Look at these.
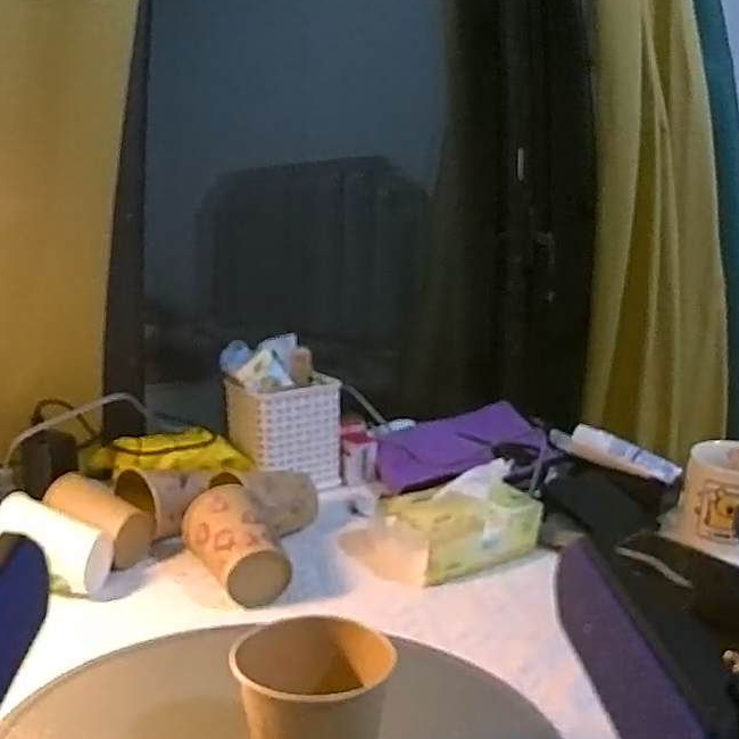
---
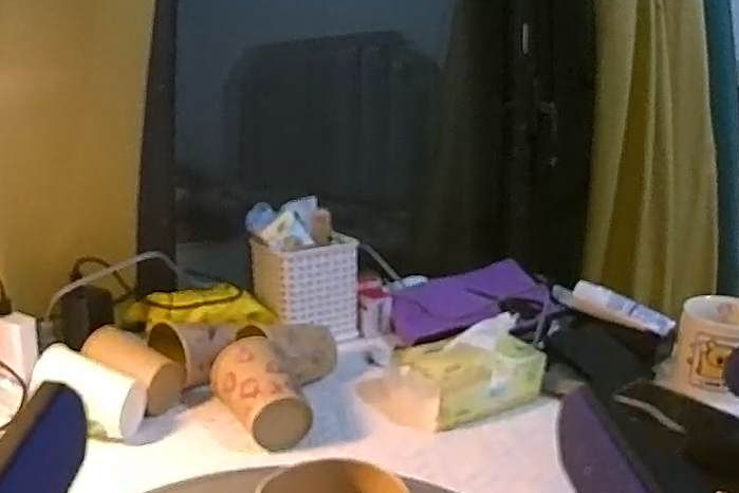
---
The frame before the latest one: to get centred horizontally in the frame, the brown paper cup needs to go right.
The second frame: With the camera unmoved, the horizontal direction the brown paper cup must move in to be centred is right.
